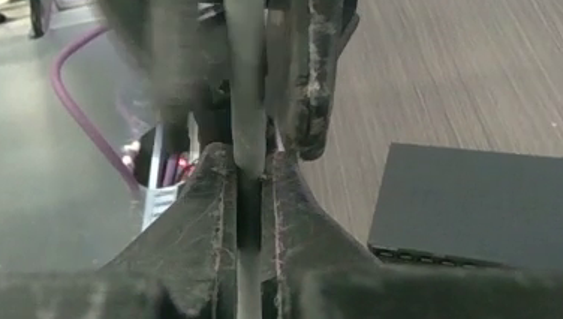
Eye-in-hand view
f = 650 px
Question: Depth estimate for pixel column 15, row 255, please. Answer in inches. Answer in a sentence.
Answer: From the lens, pixel column 15, row 255 is about 21.6 inches away.

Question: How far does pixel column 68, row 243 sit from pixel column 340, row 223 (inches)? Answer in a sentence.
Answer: Measured in 3D, the distance from pixel column 340, row 223 to pixel column 68, row 243 is 8.9 inches.

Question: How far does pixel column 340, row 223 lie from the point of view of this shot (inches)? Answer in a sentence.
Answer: Pixel column 340, row 223 lies at roughly 20.3 inches from the camera.

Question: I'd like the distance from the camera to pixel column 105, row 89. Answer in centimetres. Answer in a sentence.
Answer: Relative to the camera, pixel column 105, row 89 sits at a depth of 68.5 centimetres.

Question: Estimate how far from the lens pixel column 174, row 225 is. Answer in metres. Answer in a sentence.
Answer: The distance from the camera to pixel column 174, row 225 is 0.096 metres.

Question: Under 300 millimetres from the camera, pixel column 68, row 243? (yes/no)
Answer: no

